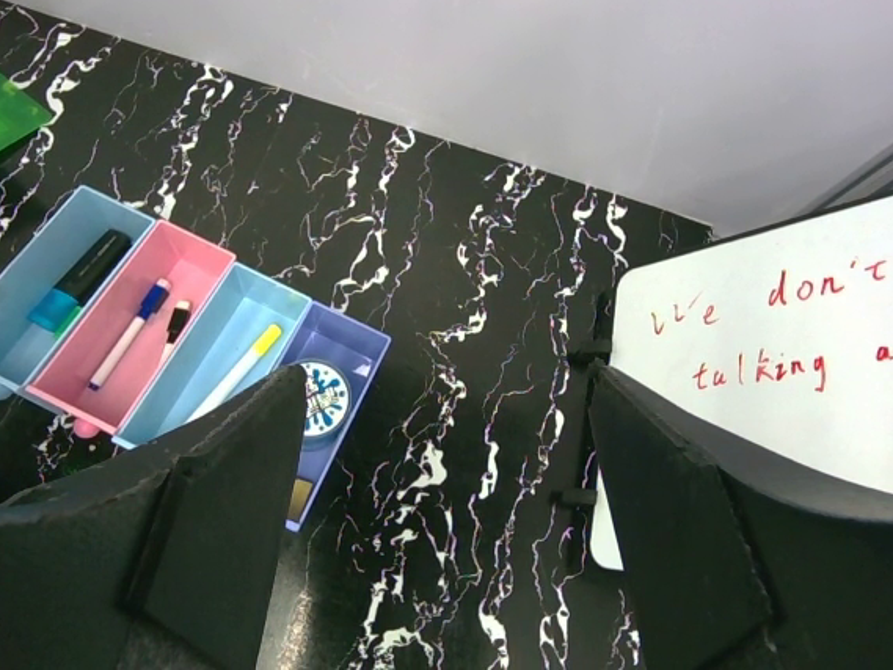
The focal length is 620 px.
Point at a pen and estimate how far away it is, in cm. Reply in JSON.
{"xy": [156, 297], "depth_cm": 54.7}
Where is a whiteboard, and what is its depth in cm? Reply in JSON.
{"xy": [829, 297], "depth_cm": 46.4}
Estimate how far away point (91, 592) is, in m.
0.062
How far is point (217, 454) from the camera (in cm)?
9.5
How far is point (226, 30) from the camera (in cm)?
62.0
